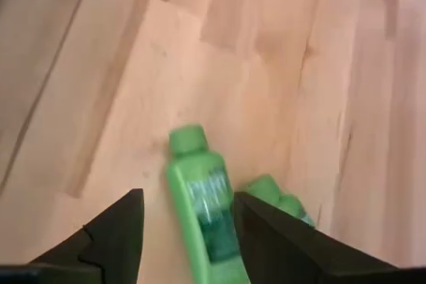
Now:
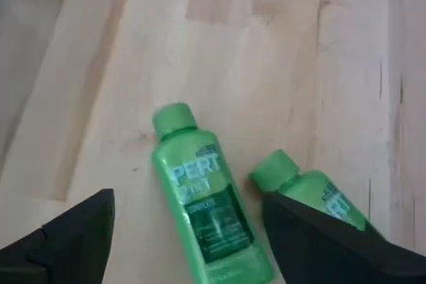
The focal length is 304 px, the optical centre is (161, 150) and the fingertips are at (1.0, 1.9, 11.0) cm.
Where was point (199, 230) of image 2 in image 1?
[208, 237]
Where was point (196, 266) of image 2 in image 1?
[198, 264]
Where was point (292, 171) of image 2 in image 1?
[277, 193]
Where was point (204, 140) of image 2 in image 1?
[215, 161]
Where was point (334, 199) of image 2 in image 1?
[305, 218]
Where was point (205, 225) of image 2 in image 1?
[213, 234]
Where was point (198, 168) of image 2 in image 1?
[211, 186]
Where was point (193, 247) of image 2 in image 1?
[199, 250]
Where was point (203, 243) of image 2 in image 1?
[210, 248]
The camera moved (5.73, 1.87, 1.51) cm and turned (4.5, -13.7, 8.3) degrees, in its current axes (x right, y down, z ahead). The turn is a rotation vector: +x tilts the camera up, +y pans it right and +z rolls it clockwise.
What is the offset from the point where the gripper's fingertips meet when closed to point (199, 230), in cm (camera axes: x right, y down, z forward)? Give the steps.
Same point in image 1: (208, 237)
Lens distortion: small
With the camera's turn undone = (208, 237) rotated by (-4.5, 13.7, -8.3) degrees = (305, 257)
Parallax in x = 305 - 199 = 106 px
Pixels from centre = 305 - 161 = 144 px
Depth = (focal length × move right - pixels from centre × move ahead) / parallax = (304 × 5.73 - 144 × 1.51) / 106 = (1741.92 - 217.44) / 106 = 1524.48 / 106 = 14.4 cm
Right of the camera = (x - centre x) × depth / focal length = (199 - 161) × 14.4 / 304 = 1.8 cm
Down from the camera = (y - centre y) × depth / focal length = (230 - 150) × 14.4 / 304 = 3.8 cm
Offset = (right, down, depth) - fingertips = (1.8, 3.8, 14.4) - (1.0, 1.9, 11.0) = (0.8, 1.9, 3.4) cm
If I closed now, would that point be between the fingertips? no
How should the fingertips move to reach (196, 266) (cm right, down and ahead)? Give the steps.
Same point in image 1: (198, 264)
Lens distortion: small
With the camera's turn undone = (198, 264) rotated by (-4.5, 13.7, -8.3) degrees = (298, 288)
Parallax in x = 298 - 196 = 102 px
Pixels from centre = 298 - 161 = 137 px
Depth = (focal length × move right - pixels from centre × move ahead) / parallax = (304 × 5.73 - 137 × 1.51) / 102 = (1741.92 - 206.87) / 102 = 1535.05 / 102 = 15.0 cm
Right of the camera = (x - centre x) × depth / focal length = (196 - 161) × 15.0 / 304 = 1.7 cm
Down from the camera = (y - centre y) × depth / focal length = (266 - 150) × 15.0 / 304 = 5.7 cm
Offset = (right, down, depth) - fingertips = (1.7, 5.7, 15.0) - (1.0, 1.9, 11.0) = (0.7, 3.8, 4.0) cm
If I closed now, would that point be between the fingertips? no
